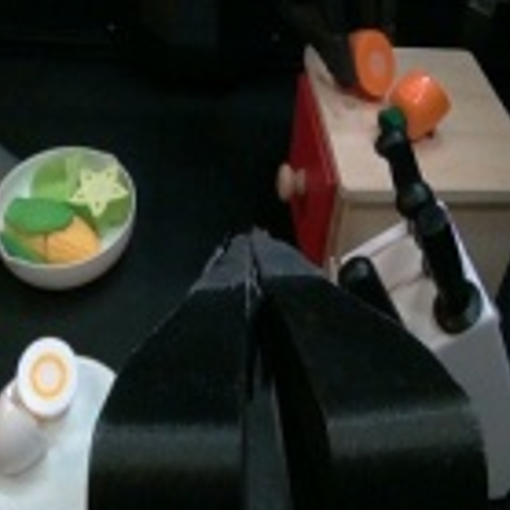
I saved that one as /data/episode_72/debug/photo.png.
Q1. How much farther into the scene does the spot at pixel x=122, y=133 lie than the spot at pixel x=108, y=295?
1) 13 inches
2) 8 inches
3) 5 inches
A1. 3

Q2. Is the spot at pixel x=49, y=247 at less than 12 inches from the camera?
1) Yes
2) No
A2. 2

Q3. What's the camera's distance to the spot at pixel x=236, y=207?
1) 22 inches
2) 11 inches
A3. 1

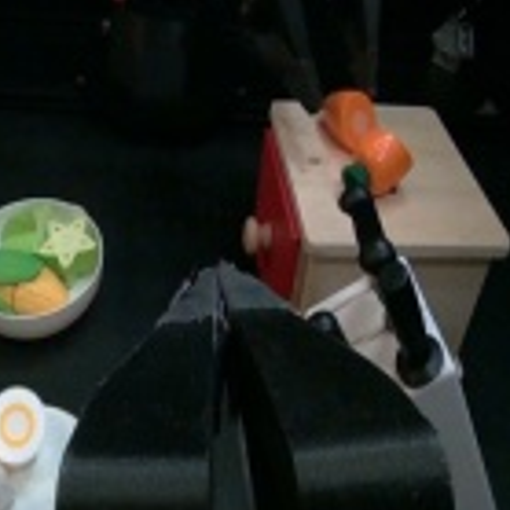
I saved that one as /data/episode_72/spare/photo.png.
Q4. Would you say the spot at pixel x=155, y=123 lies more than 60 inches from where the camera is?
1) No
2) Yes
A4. 1

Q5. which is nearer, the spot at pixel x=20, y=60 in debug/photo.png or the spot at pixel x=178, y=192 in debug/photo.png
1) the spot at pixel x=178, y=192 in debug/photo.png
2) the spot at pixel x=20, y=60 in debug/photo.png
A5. 1

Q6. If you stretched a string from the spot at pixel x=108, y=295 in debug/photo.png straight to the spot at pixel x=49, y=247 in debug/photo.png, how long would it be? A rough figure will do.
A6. 2 inches.

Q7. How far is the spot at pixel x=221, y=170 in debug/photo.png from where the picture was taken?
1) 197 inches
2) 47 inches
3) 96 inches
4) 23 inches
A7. 4

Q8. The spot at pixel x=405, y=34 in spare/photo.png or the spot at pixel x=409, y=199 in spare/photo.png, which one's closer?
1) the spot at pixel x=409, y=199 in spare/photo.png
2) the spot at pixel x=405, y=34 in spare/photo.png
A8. 1

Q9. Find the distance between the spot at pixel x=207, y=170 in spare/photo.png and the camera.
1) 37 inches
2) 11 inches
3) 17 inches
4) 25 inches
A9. 4

